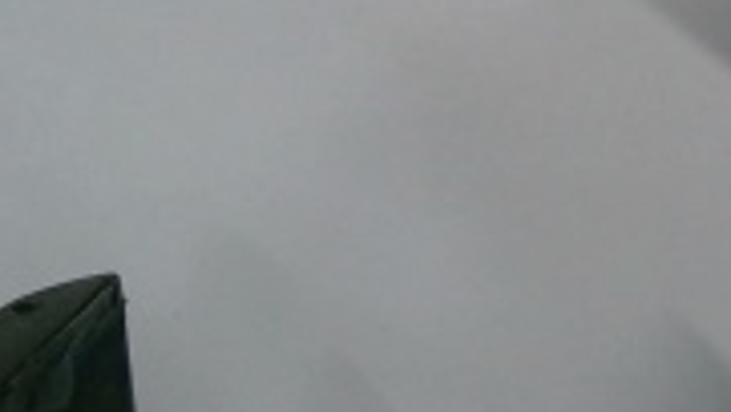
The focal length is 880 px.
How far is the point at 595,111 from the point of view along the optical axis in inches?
5.63

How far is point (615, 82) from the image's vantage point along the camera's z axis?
0.476ft

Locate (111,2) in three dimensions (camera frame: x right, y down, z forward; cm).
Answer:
(-4.4, -3.5, 16.0)

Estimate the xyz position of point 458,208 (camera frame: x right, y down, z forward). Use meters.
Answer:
(0.015, 0.000, 0.137)

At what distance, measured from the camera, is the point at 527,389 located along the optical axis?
12.3 centimetres

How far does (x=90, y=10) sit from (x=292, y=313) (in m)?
0.068

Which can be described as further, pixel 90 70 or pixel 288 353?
pixel 90 70

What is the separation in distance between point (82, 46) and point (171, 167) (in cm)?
3.0

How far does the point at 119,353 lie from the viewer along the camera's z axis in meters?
0.092

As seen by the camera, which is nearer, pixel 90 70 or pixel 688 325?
pixel 688 325

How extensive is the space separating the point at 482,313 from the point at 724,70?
0.195 feet

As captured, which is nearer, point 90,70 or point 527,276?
point 527,276

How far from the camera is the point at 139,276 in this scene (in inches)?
5.35

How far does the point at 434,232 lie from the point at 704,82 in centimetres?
5.2

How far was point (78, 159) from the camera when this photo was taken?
0.478ft

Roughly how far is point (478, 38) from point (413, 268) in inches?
1.72

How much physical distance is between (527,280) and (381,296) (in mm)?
22

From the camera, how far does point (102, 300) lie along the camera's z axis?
89 millimetres

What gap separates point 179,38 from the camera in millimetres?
155

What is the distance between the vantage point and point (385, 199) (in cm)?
13.9

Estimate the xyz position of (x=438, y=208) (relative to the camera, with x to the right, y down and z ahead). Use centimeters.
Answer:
(1.2, 0.1, 13.7)
